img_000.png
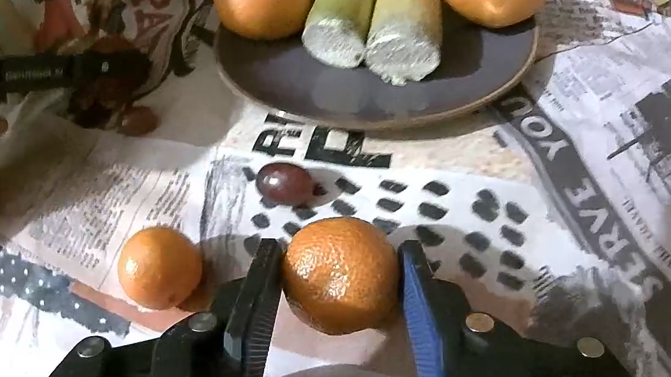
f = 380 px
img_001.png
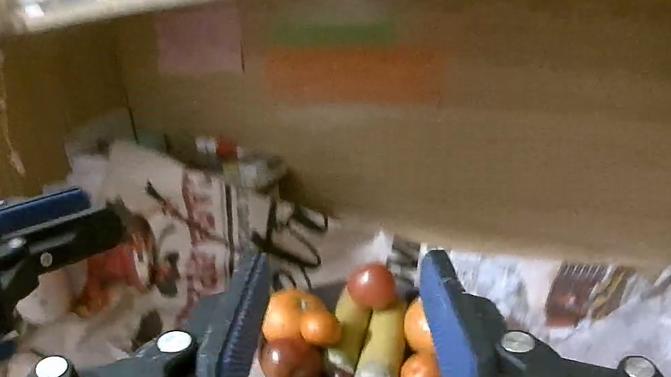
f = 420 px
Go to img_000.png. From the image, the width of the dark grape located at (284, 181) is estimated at 0.7 inches.
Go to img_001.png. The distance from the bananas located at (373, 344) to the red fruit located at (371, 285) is 2.2 inches.
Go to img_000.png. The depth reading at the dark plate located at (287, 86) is 7.7 inches.
